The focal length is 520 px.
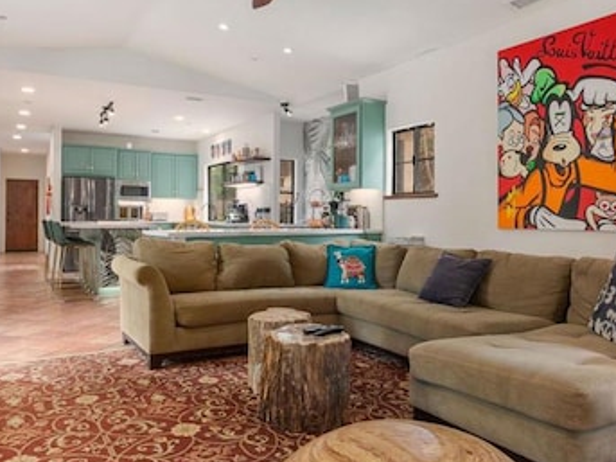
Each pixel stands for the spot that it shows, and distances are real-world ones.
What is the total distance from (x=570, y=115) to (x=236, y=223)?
5239 mm

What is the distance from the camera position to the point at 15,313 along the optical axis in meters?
5.48

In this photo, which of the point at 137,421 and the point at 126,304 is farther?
the point at 126,304

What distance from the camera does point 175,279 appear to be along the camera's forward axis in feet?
13.0

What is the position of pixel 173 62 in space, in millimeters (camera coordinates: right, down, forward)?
(-1732, -2161, 6603)

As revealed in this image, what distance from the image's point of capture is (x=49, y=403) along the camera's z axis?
287 centimetres

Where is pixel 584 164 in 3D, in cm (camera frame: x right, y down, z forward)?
(203, -49, 390)

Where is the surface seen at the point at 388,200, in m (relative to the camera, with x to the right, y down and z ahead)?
(0.90, -0.35, 5.90)

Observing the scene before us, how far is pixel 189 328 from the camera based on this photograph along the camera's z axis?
3.66 meters

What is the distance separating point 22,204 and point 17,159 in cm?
116

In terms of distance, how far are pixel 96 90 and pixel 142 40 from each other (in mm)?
1062

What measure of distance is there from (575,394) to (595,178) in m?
2.43

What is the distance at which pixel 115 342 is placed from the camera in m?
4.33

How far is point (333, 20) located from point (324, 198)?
307cm

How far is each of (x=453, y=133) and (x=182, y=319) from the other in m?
3.09

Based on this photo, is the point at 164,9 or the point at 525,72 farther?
the point at 164,9

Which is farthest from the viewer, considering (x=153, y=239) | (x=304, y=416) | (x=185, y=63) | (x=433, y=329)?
(x=185, y=63)

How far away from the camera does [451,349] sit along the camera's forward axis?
2.44m

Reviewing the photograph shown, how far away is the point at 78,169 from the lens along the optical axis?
374 inches

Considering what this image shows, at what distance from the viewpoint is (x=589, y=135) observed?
386cm

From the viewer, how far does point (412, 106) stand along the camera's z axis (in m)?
5.53

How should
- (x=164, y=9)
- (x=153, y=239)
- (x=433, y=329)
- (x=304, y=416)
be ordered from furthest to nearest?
1. (x=164, y=9)
2. (x=153, y=239)
3. (x=433, y=329)
4. (x=304, y=416)
